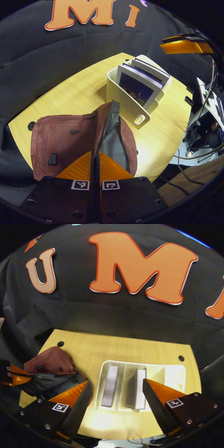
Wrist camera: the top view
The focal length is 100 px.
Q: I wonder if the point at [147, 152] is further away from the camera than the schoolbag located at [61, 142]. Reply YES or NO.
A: YES
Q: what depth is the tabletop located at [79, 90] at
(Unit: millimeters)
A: 532 millimeters
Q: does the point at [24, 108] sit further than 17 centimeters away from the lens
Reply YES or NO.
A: YES
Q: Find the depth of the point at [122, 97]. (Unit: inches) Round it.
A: 15 inches
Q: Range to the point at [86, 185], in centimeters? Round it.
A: 6 centimeters
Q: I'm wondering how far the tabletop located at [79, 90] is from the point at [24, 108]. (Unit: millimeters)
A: 349 millimeters
